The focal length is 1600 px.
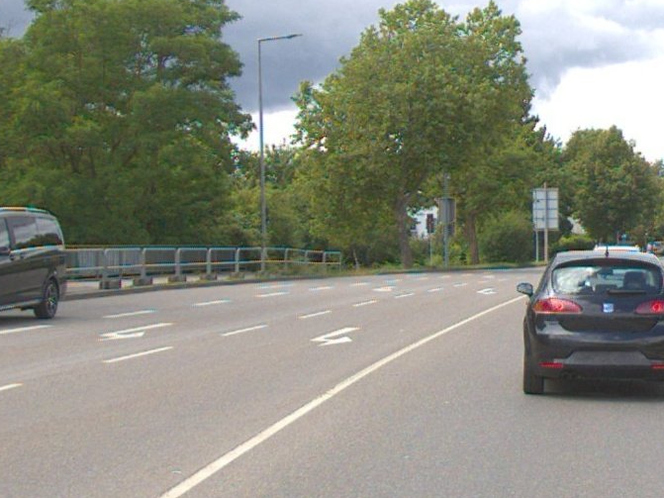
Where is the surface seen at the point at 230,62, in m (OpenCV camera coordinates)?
(-3.90, -6.94, 63.76)

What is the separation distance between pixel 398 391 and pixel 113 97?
46.9 metres

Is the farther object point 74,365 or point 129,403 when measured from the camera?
point 74,365

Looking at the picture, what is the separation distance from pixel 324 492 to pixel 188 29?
53.9 meters

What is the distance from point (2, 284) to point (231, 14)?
3790 centimetres

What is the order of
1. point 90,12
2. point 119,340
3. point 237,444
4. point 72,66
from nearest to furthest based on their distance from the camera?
point 237,444 → point 119,340 → point 90,12 → point 72,66

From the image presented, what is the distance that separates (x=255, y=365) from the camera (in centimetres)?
1905

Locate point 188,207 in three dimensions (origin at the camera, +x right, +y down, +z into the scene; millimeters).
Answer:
(-5496, -1542, 63830)

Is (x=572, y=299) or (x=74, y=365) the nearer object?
(x=572, y=299)

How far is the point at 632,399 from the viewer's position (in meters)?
15.3

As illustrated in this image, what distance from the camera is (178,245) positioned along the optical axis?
59.6 meters

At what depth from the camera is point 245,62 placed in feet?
208

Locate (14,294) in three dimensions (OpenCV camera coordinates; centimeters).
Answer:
(-543, 74, 2883)

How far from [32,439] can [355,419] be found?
275cm

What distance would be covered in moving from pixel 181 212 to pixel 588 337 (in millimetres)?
49118

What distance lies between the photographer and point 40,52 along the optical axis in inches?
2331

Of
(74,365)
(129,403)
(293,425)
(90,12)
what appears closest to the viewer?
(293,425)

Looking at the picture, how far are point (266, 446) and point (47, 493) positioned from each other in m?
2.36

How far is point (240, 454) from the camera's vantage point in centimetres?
1124

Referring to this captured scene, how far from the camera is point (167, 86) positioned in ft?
187

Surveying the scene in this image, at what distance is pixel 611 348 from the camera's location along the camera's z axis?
15.3 meters

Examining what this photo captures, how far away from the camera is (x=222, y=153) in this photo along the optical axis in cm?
6533

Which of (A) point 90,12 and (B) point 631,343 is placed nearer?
(B) point 631,343
